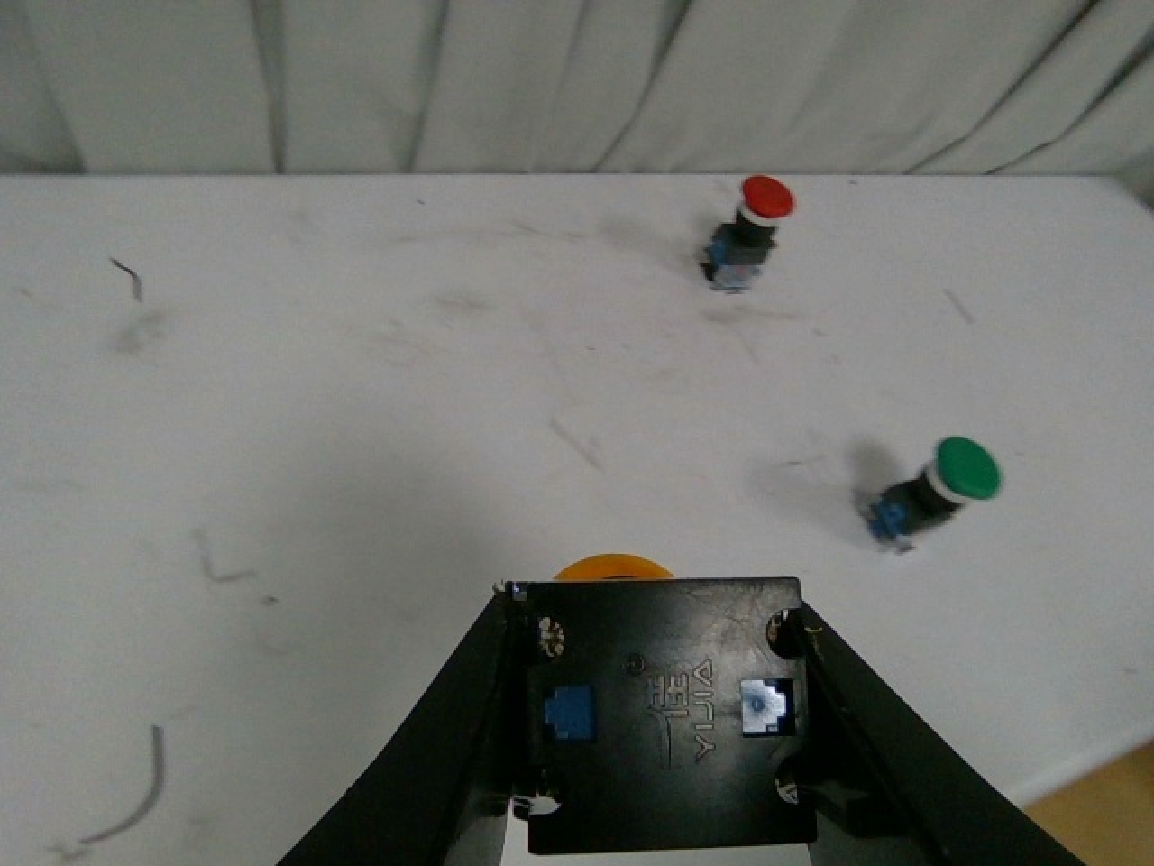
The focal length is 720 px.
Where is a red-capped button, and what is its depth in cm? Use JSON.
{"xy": [767, 197], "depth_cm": 46.5}
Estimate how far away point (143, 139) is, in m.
0.407
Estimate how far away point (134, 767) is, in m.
0.272
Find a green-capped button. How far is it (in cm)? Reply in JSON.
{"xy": [967, 469], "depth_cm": 37.5}
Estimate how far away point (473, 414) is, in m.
0.403
